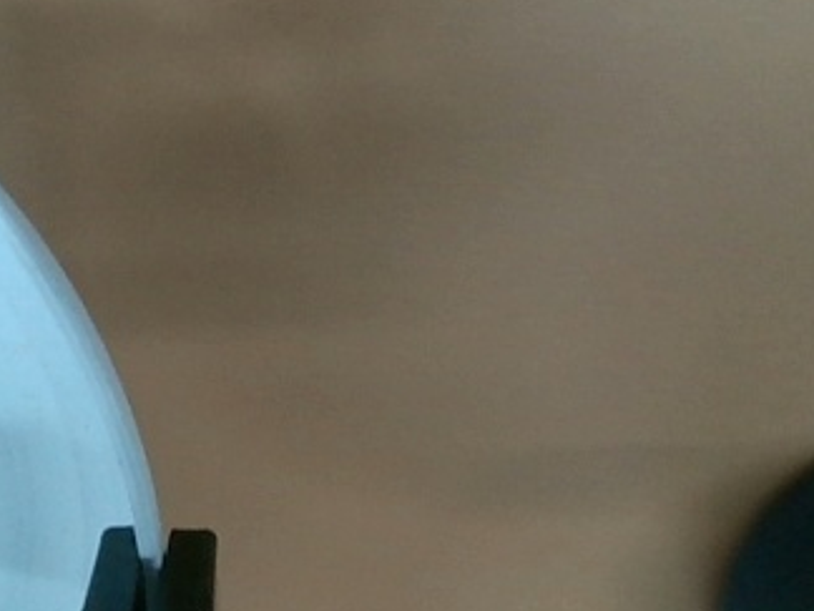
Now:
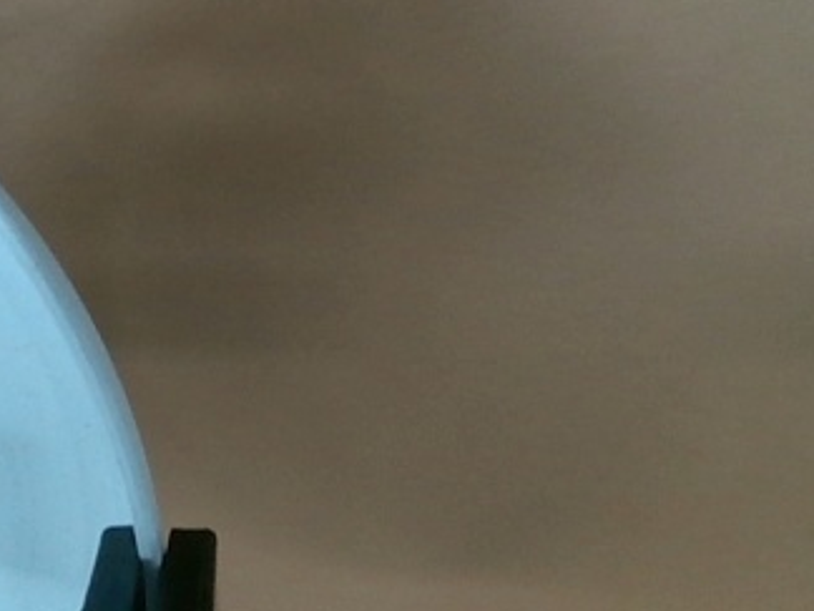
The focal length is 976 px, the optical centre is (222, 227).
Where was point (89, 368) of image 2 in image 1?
moved
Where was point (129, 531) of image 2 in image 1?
on the gripper
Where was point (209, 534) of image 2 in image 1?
on the gripper
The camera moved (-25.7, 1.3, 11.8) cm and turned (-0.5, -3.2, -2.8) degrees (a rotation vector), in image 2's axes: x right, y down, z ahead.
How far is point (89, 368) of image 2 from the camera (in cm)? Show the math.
In image 1: it moved, so can't triangulate
Depth by eye ≈ 15.8 cm
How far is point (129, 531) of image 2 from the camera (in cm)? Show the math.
In image 1: it moves with the camera, so can't triangulate
Depth by eye ≈ 15.5 cm
